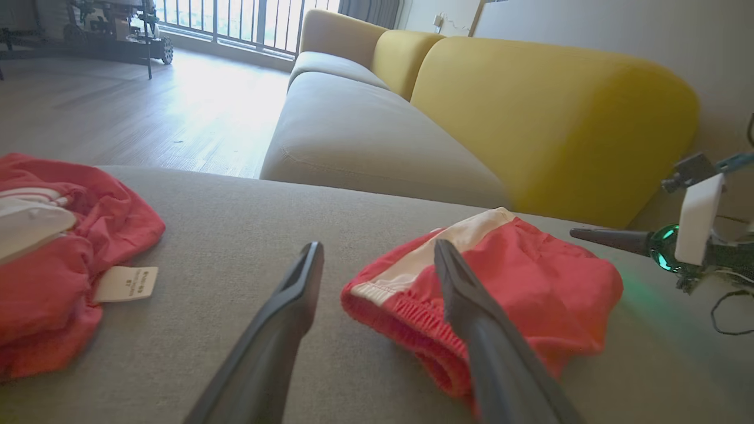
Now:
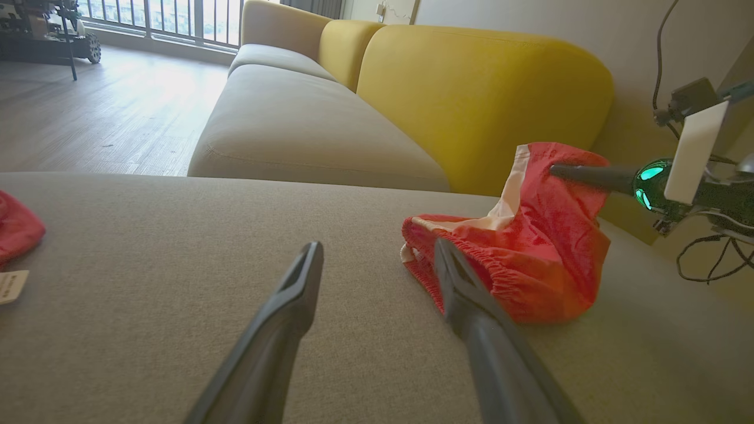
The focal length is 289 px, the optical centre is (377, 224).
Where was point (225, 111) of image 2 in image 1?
[296, 117]
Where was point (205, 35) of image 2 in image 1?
[265, 41]
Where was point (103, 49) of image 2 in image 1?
[175, 51]
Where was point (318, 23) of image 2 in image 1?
[374, 33]
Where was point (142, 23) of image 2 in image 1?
[210, 29]
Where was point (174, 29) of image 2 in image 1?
[238, 35]
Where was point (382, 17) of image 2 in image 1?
[438, 28]
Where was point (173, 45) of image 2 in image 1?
[236, 50]
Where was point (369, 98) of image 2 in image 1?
[425, 109]
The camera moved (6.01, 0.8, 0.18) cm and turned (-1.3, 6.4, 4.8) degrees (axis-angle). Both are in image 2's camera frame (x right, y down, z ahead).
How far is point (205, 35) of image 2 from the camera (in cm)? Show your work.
Match in image 1: (265, 41)
Lens distortion: small
Corrected for the turn = (265, 41) rotated by (1.3, -6.4, -4.8) degrees = (207, 33)
Shift in x = 207 − 205 = 2 px, too small to triangulate
Depth ≈ 305.1 cm
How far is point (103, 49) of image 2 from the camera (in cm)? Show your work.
Match in image 1: (175, 51)
Lens distortion: too large to triangulate
Depth ≈ 246.0 cm
